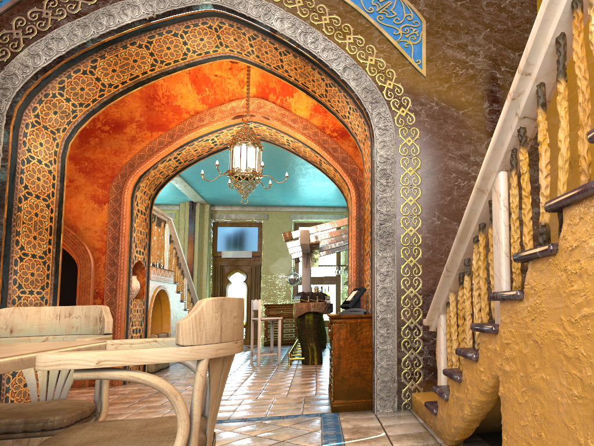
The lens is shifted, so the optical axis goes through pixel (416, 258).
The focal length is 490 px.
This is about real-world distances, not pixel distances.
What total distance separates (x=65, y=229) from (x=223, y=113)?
302 centimetres

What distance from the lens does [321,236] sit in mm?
11053

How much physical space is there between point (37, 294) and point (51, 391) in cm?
343

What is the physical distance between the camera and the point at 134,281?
833 centimetres

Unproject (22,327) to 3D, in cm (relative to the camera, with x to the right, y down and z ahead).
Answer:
(-216, 38, 273)

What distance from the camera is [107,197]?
7920 millimetres

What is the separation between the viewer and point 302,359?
991cm

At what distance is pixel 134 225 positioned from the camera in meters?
8.19

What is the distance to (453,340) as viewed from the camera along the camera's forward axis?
13.2ft

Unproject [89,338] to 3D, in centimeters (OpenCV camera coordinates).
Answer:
(-158, 39, 240)

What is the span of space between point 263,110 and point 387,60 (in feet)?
11.6

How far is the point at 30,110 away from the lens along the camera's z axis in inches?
201

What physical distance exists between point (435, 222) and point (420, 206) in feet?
0.83

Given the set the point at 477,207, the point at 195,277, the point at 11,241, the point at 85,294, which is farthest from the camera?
the point at 195,277

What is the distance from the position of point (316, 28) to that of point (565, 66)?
4.12m

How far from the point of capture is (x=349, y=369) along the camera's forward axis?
17.6 feet

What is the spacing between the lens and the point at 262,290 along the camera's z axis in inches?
619

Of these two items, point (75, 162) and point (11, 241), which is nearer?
point (11, 241)

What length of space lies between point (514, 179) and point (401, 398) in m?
3.27

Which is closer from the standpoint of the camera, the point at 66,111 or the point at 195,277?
the point at 66,111

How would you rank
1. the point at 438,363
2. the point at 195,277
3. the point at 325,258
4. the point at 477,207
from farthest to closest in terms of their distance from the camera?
the point at 325,258, the point at 195,277, the point at 438,363, the point at 477,207

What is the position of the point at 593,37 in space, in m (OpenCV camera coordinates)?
(0.71, -0.90, 2.02)

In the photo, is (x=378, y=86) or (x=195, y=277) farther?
(x=195, y=277)
